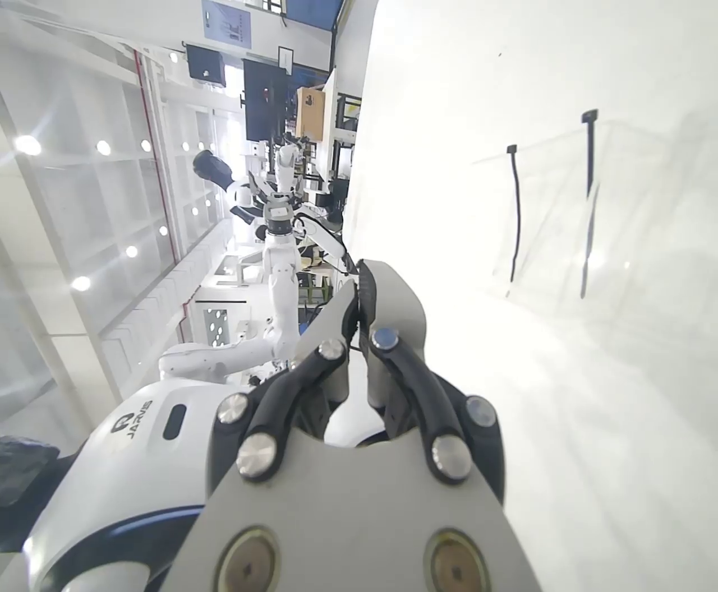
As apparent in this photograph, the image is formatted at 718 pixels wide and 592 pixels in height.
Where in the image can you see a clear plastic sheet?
(562,235)

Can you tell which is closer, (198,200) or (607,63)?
(607,63)

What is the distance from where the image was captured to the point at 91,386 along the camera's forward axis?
10.567 ft

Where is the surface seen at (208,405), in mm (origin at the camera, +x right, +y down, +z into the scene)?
(-325, 246, 478)

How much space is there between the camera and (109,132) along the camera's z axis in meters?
3.430

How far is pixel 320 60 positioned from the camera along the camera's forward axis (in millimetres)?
4049

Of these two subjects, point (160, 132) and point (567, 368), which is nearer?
point (567, 368)

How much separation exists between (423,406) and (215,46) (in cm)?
539.9

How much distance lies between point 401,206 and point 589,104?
28.9cm

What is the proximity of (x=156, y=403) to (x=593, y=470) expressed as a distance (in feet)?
2.095

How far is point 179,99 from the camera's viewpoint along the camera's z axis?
4132 mm

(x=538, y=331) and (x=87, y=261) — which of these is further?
(x=87, y=261)

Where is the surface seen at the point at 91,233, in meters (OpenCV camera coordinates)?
(-3.773, -0.581, 3.288)

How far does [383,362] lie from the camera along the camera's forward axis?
0.083 meters

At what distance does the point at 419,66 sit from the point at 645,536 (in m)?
0.495

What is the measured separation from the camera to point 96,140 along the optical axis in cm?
327.2

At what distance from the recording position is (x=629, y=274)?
0.426 feet

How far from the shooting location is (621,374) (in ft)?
0.431
